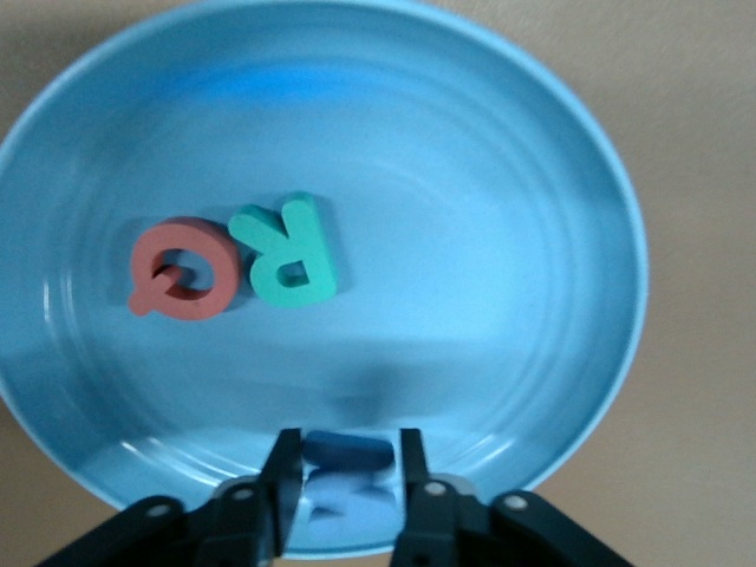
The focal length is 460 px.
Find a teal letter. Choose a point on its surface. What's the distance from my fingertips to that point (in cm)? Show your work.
Where the fingertips would meet: at (350, 451), depth ~ 16.4 cm
Teal letter: at (292, 274), depth ~ 14.3 cm
Ahead = object depth - fingertip depth = 14.3 - 16.4 = -2.1 cm
Right of the fingertips ~ -1.7 cm
Down from the fingertips ~ -6.3 cm
Straight-line distance = sqrt(ahead**2 + right**2 + down**2) = sqrt((-2.1)**2 + (-1.7)**2 + (-6.3)**2) = 6.9 cm
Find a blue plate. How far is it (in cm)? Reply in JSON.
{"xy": [481, 324], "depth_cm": 16.1}
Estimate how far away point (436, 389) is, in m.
0.172
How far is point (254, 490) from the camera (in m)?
0.117
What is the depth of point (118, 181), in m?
0.127
